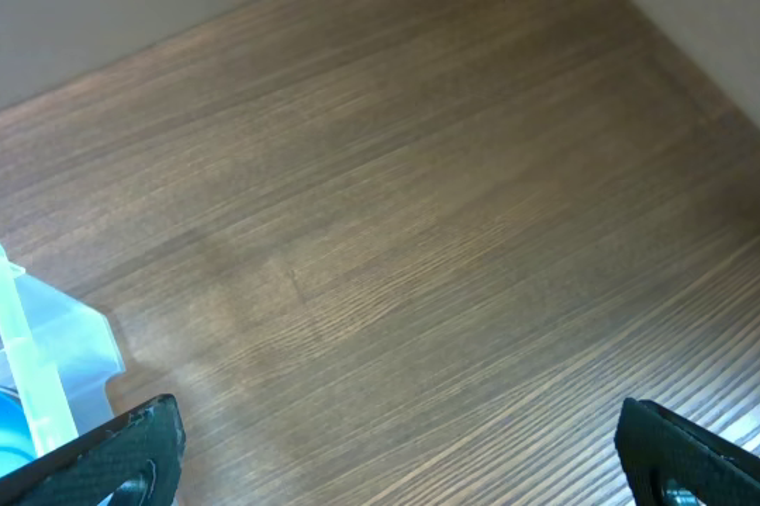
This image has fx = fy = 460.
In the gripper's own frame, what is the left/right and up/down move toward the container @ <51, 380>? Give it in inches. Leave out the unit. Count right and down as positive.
[-8.2, 4.1]
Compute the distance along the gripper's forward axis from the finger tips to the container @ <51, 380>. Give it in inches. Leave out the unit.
5.2
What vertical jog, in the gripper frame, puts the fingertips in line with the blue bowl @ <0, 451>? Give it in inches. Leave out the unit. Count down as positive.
7.1
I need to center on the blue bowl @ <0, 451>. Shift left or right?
left
